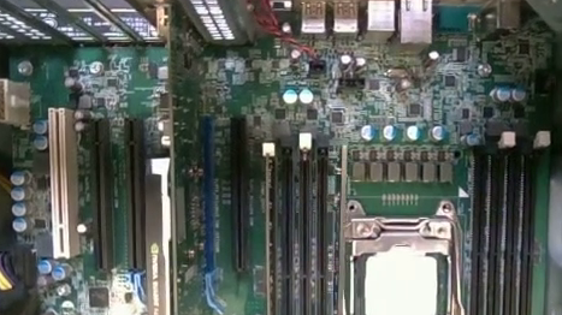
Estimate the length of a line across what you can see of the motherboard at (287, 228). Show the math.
Real span ≈ 31.9 cm
Edges: (19, 240), (546, 218)
Apparent span = √((546 - 19)² + (240 - 218)²) = 527 px
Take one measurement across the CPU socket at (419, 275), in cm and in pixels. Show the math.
Real span ≈ 6.6 cm
Edges: (350, 278), (460, 274)
Apparent span = √((460 - 350)² + (278 - 274)²) = 110 px
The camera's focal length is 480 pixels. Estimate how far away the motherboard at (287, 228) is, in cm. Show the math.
Depth = focal length · real span / apparent span = 480 · 31.9 / 527 = 29.1 cm
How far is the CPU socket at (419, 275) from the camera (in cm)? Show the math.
Depth = focal length · real span / apparent span = 480 · 6.6 / 110 = 28.8 cm
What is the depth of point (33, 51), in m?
0.275
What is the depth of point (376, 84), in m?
0.278
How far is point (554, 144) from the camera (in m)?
0.280
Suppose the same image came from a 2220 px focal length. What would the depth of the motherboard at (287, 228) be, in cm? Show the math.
Depth = focal length · real span / apparent span = 2220 · 31.9 / 527 = 134.4 cm
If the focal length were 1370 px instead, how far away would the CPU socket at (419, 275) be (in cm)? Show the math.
Depth = focal length · real span / apparent span = 1370 · 6.6 / 110 = 82.2 cm
